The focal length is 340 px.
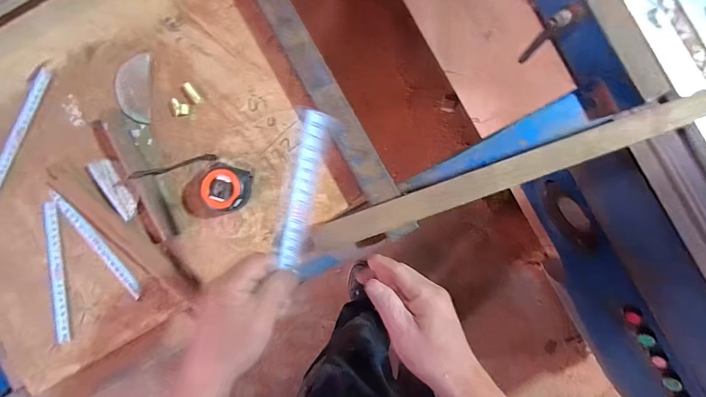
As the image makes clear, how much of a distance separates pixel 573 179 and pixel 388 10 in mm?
987

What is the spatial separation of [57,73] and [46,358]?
0.400 metres

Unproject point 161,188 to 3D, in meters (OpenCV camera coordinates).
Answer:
(-0.261, -0.013, 0.464)

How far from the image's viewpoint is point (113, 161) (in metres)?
0.465

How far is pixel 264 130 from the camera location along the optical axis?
46.9 centimetres

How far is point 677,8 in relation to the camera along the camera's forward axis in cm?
42.1

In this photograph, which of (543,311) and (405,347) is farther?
(543,311)

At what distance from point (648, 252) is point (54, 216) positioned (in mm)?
946

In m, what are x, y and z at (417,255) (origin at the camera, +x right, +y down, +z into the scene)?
(0.254, 0.224, 1.340)

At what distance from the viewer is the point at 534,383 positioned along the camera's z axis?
1.255m

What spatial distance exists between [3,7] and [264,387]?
1.259 metres

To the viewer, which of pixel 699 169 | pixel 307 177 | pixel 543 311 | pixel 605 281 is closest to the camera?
pixel 307 177

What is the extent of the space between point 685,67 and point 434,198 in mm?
349

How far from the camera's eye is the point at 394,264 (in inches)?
13.28

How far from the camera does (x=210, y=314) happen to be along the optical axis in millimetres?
292

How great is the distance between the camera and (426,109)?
1256 mm

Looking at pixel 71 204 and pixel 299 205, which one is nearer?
pixel 299 205

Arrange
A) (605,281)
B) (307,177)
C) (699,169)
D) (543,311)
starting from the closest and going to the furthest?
(307,177), (699,169), (605,281), (543,311)

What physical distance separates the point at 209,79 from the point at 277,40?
113 millimetres

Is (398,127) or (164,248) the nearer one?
(164,248)

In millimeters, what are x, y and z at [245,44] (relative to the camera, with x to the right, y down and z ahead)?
(-151, -216, 477)

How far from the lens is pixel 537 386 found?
1250mm

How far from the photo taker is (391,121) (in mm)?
1236
